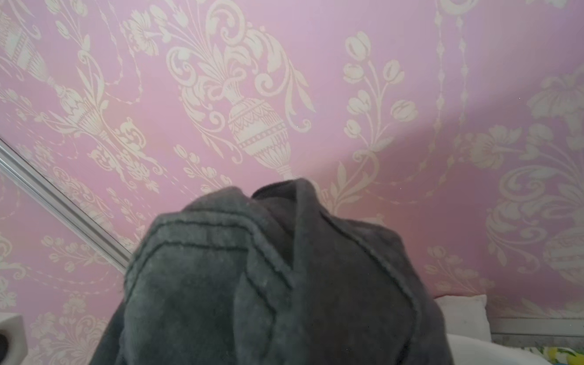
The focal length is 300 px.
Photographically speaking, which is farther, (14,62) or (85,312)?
(85,312)

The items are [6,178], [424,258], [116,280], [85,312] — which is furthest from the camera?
[116,280]

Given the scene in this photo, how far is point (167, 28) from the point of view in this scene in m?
0.325

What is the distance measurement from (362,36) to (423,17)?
48 mm

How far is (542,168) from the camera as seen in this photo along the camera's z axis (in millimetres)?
307

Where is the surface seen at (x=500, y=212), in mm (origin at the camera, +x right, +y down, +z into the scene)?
(230, 32, 350)

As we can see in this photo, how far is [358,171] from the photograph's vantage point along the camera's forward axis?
37.1 cm

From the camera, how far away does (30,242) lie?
2.016 feet

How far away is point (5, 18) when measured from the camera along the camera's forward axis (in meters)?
0.385

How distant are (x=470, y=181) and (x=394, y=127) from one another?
100mm

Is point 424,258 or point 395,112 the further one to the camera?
point 424,258

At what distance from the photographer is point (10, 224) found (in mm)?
593

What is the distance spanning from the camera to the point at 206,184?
47.7 centimetres

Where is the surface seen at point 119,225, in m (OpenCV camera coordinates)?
(-0.420, 0.098, 0.679)

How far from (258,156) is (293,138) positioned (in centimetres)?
6.3

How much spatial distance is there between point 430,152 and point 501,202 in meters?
0.096

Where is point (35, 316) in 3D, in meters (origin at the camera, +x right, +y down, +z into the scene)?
(-0.567, 0.278, 0.591)

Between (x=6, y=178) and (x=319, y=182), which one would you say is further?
(x=6, y=178)

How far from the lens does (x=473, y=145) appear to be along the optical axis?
1.020 feet

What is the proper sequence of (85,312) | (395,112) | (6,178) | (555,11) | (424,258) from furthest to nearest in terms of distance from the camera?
(85,312) > (6,178) > (424,258) > (395,112) > (555,11)

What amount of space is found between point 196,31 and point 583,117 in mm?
363

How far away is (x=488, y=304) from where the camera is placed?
0.452m

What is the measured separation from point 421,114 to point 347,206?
15.1 cm
